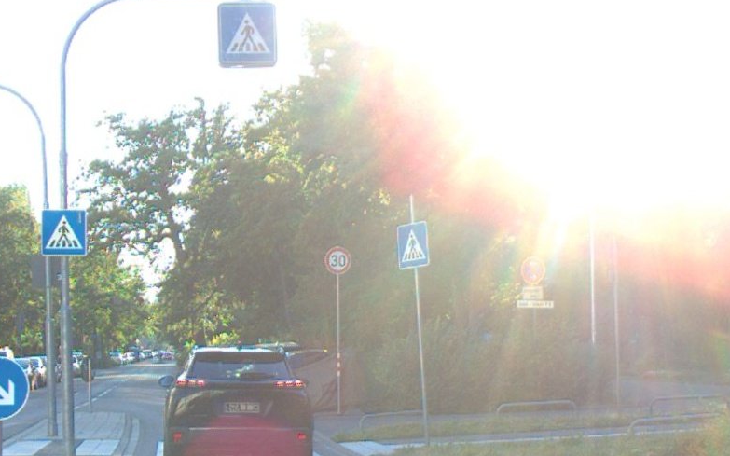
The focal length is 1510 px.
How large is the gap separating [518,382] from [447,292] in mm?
8865

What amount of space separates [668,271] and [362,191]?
75.8 feet

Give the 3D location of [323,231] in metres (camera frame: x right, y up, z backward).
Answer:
(-1.17, -0.10, -42.99)

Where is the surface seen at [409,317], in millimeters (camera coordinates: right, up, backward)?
(1303, -2469, -43471)

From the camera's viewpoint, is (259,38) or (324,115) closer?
(259,38)

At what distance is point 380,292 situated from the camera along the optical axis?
43.2 m

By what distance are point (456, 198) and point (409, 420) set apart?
14.1 metres

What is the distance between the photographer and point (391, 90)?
36614mm

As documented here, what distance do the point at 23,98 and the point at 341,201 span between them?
15516 millimetres

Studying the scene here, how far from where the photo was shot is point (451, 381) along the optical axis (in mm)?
34074

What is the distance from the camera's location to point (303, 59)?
1432 inches

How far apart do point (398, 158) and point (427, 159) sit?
1.13 meters

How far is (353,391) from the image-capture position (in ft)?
115

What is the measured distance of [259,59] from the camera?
68.3 feet

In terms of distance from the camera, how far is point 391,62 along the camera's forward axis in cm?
3861

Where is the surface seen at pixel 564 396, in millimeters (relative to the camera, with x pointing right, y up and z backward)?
(3823, -3086, -28746)

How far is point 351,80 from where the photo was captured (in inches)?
1434

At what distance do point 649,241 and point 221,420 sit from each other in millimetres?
45211

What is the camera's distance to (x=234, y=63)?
68.1 feet
